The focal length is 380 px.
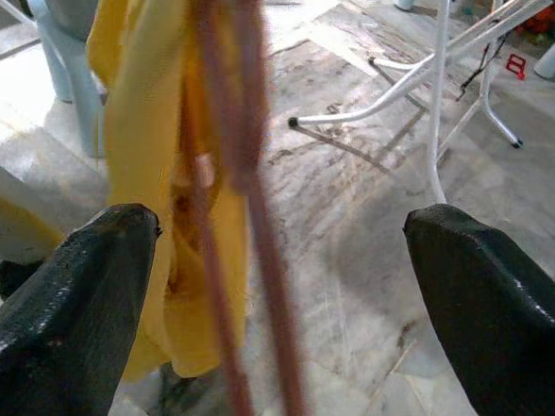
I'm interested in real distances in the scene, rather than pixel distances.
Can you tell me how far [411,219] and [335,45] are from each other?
1492mm

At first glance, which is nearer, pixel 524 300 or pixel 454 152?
pixel 524 300

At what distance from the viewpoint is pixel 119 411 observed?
70.3 cm

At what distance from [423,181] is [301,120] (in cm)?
40.5

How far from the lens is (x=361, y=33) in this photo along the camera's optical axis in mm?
1523

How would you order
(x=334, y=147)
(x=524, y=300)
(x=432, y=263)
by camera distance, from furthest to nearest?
(x=334, y=147), (x=432, y=263), (x=524, y=300)

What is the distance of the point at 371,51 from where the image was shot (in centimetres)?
146.2

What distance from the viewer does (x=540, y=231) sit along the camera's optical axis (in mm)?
1092

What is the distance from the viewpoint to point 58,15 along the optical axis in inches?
31.14

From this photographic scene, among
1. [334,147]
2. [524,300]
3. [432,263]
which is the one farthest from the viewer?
[334,147]

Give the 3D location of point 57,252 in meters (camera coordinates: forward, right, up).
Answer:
(0.071, -0.041, -0.008)

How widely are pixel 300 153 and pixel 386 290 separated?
1.481 feet

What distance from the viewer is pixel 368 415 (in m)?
0.762

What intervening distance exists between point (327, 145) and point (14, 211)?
2.919 feet

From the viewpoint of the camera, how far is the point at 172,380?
0.742 metres

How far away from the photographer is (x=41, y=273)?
6.5cm

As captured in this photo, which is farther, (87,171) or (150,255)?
(87,171)

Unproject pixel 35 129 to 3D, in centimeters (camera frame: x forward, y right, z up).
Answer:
(101.3, -64.3, 20.8)

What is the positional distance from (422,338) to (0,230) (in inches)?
32.22

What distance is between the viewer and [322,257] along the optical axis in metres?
0.934

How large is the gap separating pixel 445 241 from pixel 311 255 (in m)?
0.858

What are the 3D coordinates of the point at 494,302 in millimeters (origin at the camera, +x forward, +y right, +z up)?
(66, 38, -16)

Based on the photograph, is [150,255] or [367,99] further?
[367,99]
